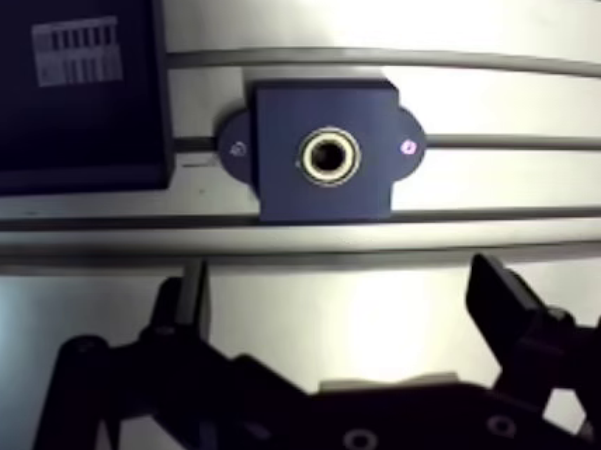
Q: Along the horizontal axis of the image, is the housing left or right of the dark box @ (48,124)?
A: Right.
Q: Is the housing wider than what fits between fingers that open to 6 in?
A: No.
